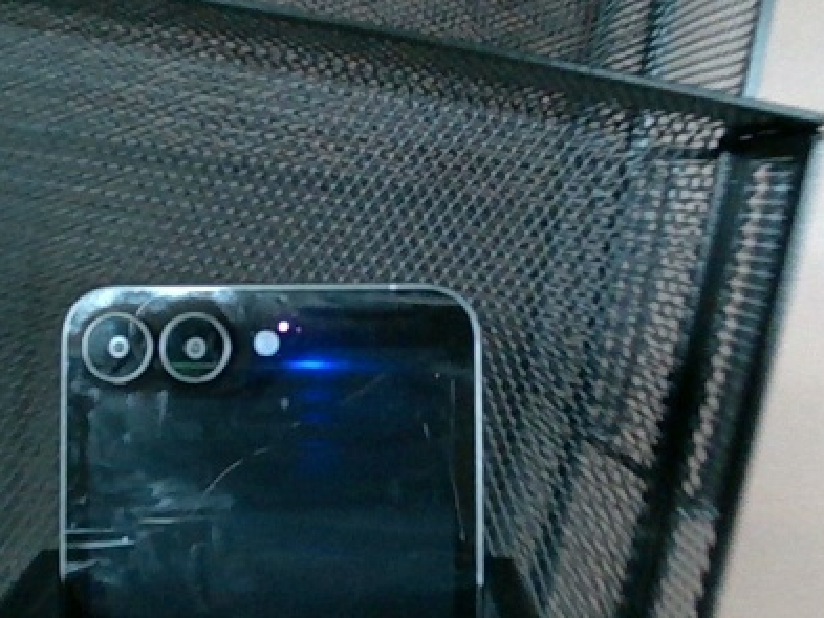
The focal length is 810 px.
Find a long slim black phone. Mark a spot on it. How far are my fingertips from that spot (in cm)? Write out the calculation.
Where the fingertips would meet: at (283, 587), depth ≈ 16.4 cm
Long slim black phone: at (273, 560), depth ≈ 14.2 cm
Forward = object depth - fingertip depth = 14.2 - 16.4 = -2.2 cm
Right of the fingertips ≈ 0.0 cm
Down from the fingertips ≈ -1.3 cm
Total distance = √(forward² + right² + down²) = √((-2.2)² + 0.0² + (-1.3)²) = 2.6 cm
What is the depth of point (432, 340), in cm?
14.4
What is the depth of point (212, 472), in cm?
14.2
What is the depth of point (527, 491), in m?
0.311
